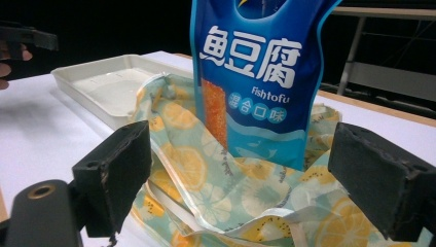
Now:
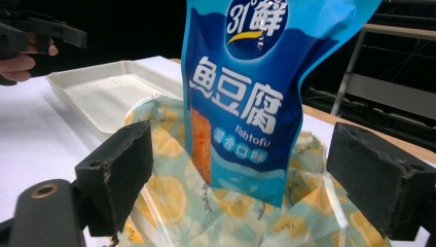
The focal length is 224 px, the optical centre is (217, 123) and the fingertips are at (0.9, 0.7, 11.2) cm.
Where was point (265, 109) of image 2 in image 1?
[283, 63]
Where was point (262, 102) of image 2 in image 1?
[279, 56]
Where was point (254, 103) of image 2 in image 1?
[270, 60]
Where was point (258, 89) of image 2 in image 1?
[274, 45]
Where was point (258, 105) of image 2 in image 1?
[275, 61]
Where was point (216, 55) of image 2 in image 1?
[226, 22]
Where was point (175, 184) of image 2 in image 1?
[192, 154]
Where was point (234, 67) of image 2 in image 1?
[247, 28]
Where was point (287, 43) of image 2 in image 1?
out of view
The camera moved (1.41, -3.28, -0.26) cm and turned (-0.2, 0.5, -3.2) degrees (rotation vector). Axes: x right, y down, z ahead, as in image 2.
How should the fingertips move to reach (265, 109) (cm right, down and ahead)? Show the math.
Match in image 1: (283, 63)
Lens distortion: small
Corrected for the turn = (283, 63) rotated by (0.2, -0.5, 3.2) degrees = (284, 66)
Parallax in y = 66 - 109 = -43 px
Pixels from centre = 66 - 123 = -57 px
Depth = (focal length * move down - pixels from centre * move ahead) / parallax = (224 * (-3.28) - (-57) * (-0.26)) / (-43) = (-734.72 - 14.82) / (-43) = -749.54 / (-43) = 17.4 cm
Right of the camera = (x - centre x) * depth / focal length = (265 - 217) * 17.4 / 224 = 3.7 cm
Down from the camera = (y - centre y) * depth / focal length = (109 - 123) * 17.4 / 224 = -1.1 cm
From the fingertips = (right, down, depth) - fingertips = (3.7, -1.1, 17.4) - (0.9, 0.7, 11.2) = (2.8, -1.8, 6.2) cm
Between the fingers? no
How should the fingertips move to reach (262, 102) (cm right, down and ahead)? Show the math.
Match in image 1: (279, 56)
Lens distortion: small
Corrected for the turn = (279, 56) rotated by (0.2, -0.5, 3.2) degrees = (281, 59)
Parallax in y = 59 - 102 = -43 px
Pixels from centre = 59 - 123 = -64 px
Depth = (focal length * move down - pixels from centre * move ahead) / parallax = (224 * (-3.28) - (-64) * (-0.26)) / (-43) = (-734.72 - 16.64) / (-43) = -751.36 / (-43) = 17.5 cm
Right of the camera = (x - centre x) * depth / focal length = (262 - 217) * 17.5 / 224 = 3.5 cm
Down from the camera = (y - centre y) * depth / focal length = (102 - 123) * 17.5 / 224 = -1.6 cm
From the fingertips = (right, down, depth) - fingertips = (3.5, -1.6, 17.5) - (0.9, 0.7, 11.2) = (2.6, -2.3, 6.3) cm
Between the fingers? no
